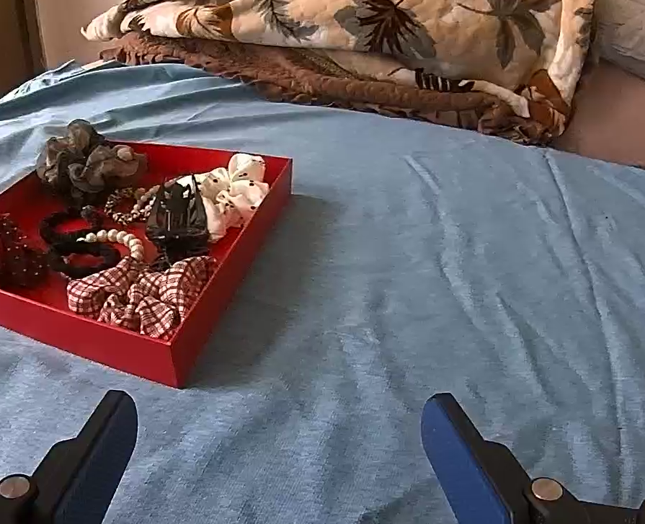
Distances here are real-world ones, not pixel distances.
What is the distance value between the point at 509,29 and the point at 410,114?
20.1 centimetres

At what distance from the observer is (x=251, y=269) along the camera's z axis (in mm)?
311

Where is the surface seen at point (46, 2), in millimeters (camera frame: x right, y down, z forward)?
(-796, -793, 962)

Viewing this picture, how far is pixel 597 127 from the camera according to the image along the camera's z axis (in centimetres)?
57.4

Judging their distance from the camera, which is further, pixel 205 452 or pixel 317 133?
pixel 317 133

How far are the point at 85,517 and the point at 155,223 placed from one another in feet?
0.782

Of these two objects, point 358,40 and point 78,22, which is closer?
point 358,40

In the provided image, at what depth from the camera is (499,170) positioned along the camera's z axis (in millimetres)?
484

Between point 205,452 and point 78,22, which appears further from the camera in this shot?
point 78,22

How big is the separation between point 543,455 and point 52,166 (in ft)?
1.417

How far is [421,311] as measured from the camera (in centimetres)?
29.0

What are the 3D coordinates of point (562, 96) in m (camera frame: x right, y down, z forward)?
(0.352, -0.239, 0.542)

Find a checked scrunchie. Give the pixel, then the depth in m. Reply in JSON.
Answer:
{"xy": [141, 295], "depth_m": 0.227}

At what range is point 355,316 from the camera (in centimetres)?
28.2

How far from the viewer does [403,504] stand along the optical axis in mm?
176

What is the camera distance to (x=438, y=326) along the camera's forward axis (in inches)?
10.97

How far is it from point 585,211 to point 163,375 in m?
0.443

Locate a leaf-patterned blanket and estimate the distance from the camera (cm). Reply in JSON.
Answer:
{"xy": [373, 3], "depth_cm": 53.7}

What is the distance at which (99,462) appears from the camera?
0.260 feet

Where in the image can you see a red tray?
(55, 309)
